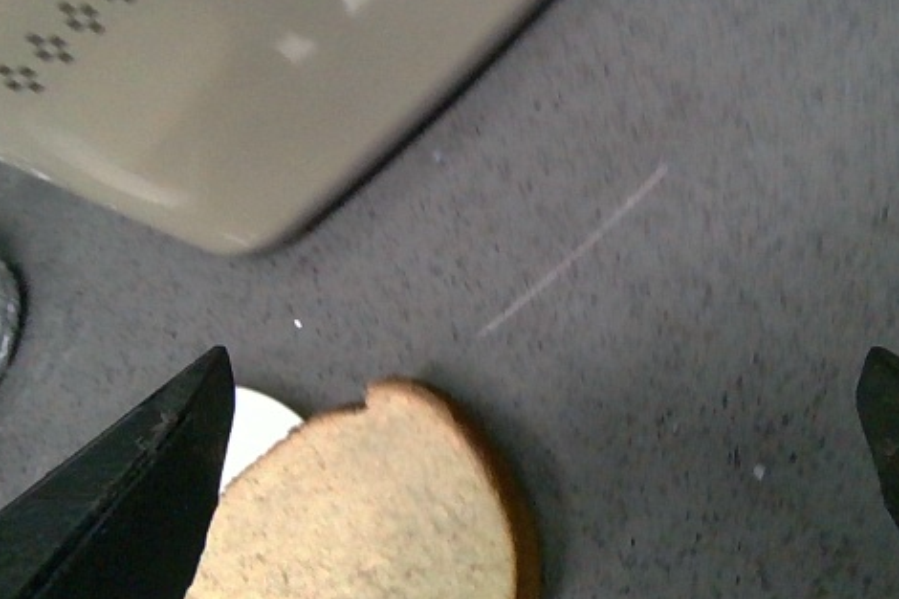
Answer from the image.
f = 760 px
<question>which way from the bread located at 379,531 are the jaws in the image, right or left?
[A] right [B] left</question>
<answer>A</answer>
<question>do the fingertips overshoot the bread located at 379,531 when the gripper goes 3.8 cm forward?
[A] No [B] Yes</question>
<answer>A</answer>
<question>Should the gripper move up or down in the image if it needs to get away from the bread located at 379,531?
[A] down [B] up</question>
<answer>B</answer>
